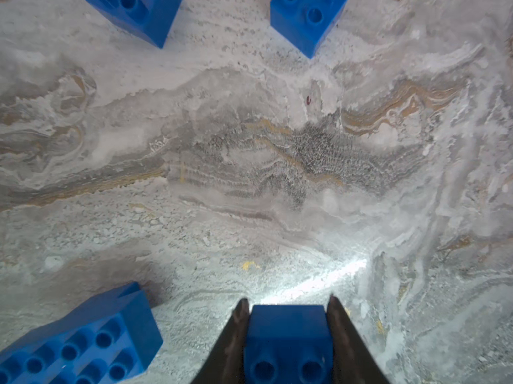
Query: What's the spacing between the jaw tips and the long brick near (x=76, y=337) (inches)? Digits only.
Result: 4.0
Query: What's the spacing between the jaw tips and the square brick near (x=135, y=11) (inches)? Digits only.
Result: 5.9
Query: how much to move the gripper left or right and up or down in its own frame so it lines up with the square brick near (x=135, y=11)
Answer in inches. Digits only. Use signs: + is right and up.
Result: -3.0, 4.3
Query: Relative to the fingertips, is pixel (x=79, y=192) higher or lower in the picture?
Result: higher
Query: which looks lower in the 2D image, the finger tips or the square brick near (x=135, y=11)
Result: the finger tips
